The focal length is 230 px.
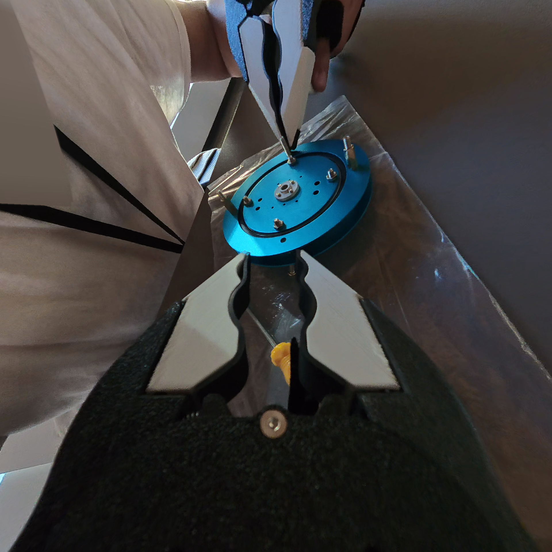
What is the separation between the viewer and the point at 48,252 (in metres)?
0.218

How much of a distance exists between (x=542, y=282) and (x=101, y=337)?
1.233ft

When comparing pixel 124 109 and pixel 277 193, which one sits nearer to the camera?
pixel 277 193

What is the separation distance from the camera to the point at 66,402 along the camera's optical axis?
26.4 cm

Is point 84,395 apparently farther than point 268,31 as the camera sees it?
Yes

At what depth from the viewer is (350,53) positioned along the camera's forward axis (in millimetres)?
255

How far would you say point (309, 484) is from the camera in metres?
0.043

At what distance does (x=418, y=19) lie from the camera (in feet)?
0.734

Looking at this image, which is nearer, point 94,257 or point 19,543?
point 19,543

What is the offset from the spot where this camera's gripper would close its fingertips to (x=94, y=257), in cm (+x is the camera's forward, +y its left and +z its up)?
(10.1, 19.8, 0.5)

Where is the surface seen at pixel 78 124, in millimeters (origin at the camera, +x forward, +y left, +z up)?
(237, 202, 155)

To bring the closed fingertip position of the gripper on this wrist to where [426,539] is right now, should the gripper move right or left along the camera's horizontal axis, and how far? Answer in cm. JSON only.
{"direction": "right", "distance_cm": 2.5}

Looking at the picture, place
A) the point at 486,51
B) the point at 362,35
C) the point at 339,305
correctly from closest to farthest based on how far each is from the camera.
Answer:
the point at 339,305, the point at 486,51, the point at 362,35

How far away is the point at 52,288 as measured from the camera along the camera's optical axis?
0.724 ft

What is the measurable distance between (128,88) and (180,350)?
1.186 ft

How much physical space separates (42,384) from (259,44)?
37.1cm

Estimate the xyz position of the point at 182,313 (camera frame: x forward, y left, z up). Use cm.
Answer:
(8.7, 3.5, -1.4)

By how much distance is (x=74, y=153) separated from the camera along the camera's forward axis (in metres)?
0.229

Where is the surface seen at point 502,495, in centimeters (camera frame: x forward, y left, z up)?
(4.5, -4.4, -4.2)

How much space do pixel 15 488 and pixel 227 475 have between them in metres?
2.060

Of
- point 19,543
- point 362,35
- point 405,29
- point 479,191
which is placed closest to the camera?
point 19,543

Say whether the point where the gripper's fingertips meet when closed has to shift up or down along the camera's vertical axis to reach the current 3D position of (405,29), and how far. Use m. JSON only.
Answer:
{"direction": "up", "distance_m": 0.227}

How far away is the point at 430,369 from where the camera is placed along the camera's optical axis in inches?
2.65

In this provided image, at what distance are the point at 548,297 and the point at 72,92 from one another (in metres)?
0.404

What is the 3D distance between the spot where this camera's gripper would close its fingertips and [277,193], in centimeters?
5.6

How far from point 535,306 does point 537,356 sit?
0.024 m

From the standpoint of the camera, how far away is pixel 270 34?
18.8 cm
